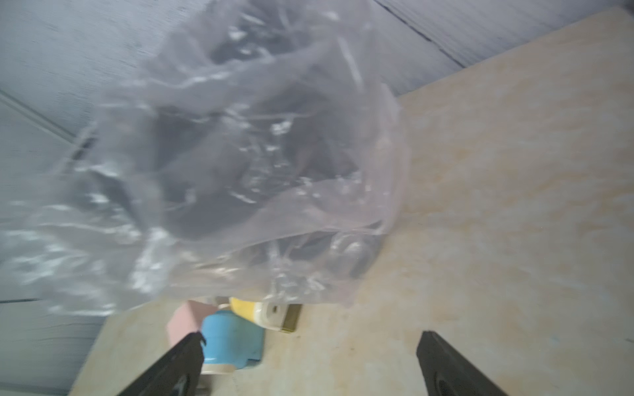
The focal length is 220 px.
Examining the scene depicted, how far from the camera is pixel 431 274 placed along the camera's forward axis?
0.270 meters

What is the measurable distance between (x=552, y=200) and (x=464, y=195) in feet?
0.264

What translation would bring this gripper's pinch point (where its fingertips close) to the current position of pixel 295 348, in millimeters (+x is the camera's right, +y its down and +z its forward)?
(-26, 129, 214)

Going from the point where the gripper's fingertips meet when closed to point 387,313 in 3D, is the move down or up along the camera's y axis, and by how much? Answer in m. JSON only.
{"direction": "down", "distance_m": 0.067}

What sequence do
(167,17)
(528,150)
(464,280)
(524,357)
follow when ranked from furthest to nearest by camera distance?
(167,17)
(528,150)
(464,280)
(524,357)

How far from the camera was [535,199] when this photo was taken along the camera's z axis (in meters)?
0.252

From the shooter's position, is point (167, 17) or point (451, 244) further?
point (167, 17)

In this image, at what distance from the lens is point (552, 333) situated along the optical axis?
20.0cm

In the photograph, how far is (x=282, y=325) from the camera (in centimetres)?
29.3

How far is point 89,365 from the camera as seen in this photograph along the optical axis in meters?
0.535

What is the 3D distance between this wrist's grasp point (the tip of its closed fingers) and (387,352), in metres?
0.208

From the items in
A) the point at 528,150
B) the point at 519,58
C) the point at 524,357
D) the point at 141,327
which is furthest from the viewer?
the point at 141,327

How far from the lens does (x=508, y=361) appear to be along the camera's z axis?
0.674 feet

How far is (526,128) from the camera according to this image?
29.1 cm

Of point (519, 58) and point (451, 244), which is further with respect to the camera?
point (519, 58)

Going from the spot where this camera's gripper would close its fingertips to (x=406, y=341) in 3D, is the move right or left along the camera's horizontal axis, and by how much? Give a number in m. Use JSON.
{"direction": "right", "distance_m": 0.105}

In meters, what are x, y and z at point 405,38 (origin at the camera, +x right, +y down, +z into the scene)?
(0.157, -0.275, 0.379)

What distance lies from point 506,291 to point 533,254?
4.7 centimetres

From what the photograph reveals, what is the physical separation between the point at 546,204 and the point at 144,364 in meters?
0.693

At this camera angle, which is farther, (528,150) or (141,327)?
(141,327)

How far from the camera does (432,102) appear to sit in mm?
390

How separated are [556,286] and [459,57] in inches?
14.26

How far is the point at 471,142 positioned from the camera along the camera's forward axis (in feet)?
1.054

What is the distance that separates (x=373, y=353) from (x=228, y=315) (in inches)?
7.53

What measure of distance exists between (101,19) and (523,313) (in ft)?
2.433

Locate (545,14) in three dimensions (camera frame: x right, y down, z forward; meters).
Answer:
(0.345, -0.273, 0.331)

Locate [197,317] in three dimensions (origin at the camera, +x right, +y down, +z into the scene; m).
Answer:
(-0.170, 0.147, 0.325)
